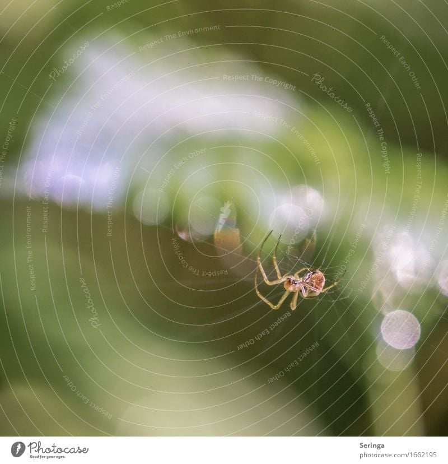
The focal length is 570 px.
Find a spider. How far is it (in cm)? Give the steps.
Pixel: (293, 282)
Edge pixels: (257, 269), (326, 291)
Size in pixels = sqrt((326 - 257)^2 + (291 - 269)^2) = 72 px
Physical size: about 1.1 cm
Distance = focal length * physical size / size in pixels = 570 * 1.1 / 72 = 8.7 cm
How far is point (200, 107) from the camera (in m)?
0.085
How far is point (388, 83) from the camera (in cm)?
8.6
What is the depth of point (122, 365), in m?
0.085
